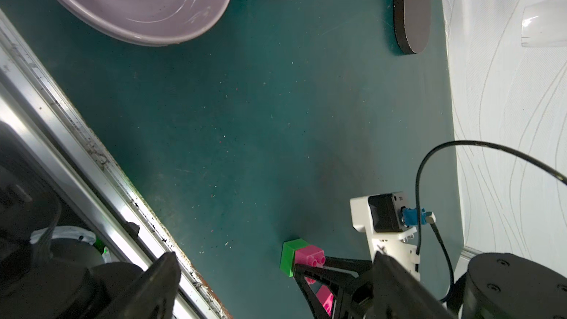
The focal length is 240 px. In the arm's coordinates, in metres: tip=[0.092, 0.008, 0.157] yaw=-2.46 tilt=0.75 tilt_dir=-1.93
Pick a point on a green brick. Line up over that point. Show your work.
Green brick: pixel (291, 256)
Spot straight below the gripper: (168, 176)
Error right in the image ≈ 0.131 m
Error up in the image ≈ -0.114 m
Image right, in the arm's axes = (cos(yaw), sin(yaw)) = (cos(-2.46), sin(-2.46)) = (-0.777, -0.630)
Image up, in the arm's axes = (-sin(yaw), cos(yaw)) = (0.630, -0.777)
Move = error right × image right + error up × image up = 0.131 × (-0.777, -0.630) + (-0.114) × (0.630, -0.777) = (-0.174, 0.006) m
Goal = tip + move = (0.092, 0.008) + (-0.174, 0.006) = (-0.082, 0.014) m
Length of the move = √((-0.174)² + 0.006²) = 0.174 m
Lined up to begin with (within 0.02 m)? 0.174 ≥ 0.02, so no
